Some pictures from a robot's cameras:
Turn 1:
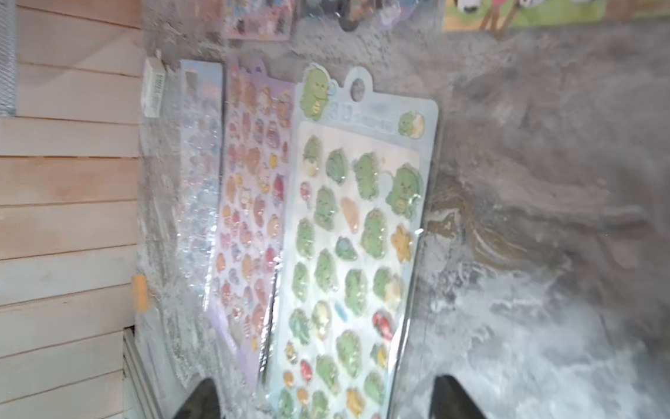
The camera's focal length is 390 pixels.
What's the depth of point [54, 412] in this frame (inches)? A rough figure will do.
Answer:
26 in.
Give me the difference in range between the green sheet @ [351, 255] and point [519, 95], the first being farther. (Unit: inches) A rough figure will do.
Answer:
3 in.
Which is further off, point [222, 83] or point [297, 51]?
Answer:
Point [222, 83].
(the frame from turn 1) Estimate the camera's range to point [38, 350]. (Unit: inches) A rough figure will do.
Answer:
24 in.
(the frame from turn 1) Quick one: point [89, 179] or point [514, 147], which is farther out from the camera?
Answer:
Point [89, 179].
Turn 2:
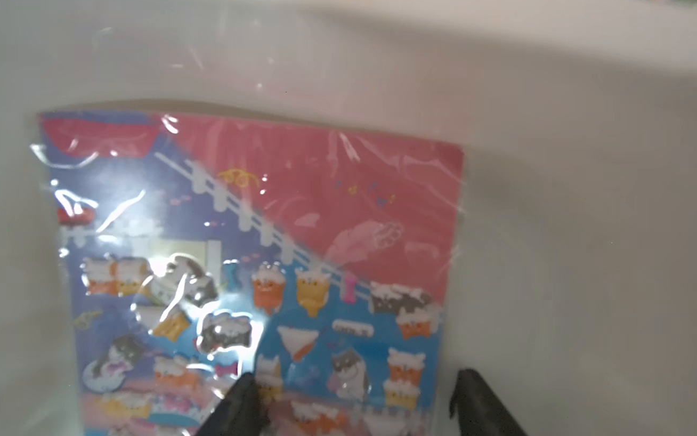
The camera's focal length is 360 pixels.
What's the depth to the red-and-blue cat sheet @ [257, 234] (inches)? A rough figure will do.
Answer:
4 in.
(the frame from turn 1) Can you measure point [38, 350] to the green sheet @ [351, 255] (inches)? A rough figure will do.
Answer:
25 in.
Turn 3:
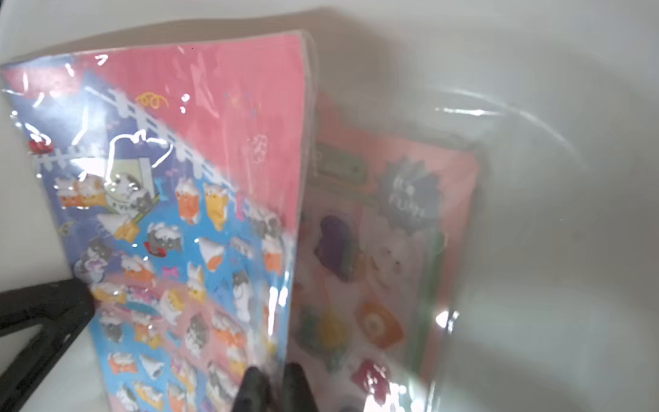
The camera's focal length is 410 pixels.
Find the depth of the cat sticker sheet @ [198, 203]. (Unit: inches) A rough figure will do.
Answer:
4 in.
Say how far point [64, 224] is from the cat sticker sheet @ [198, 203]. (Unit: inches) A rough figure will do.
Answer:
2 in.
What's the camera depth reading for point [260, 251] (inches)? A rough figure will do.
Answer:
4 in.
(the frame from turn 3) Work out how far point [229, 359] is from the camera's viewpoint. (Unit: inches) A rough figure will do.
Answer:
5 in.
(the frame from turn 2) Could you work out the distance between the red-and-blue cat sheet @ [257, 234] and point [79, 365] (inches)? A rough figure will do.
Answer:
3 in.
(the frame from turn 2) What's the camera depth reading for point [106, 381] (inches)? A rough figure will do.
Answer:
5 in.
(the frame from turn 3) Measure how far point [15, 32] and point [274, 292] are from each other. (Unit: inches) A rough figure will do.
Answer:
4 in.
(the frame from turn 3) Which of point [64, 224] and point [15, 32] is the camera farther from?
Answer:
Point [64, 224].
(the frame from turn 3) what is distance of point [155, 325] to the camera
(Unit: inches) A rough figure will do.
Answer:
5 in.
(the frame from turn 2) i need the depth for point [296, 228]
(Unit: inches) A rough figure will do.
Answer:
4 in.
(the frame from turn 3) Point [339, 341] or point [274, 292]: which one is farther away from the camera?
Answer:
Point [339, 341].
